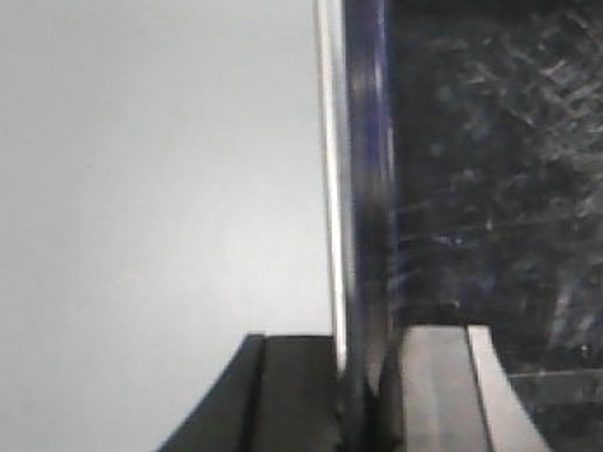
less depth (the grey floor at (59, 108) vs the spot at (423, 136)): the spot at (423, 136)
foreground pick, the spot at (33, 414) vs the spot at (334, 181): the spot at (334, 181)
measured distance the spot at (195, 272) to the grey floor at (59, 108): 30.5 centimeters
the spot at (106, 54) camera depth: 127.7 centimeters
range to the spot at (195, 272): 124.0 centimeters
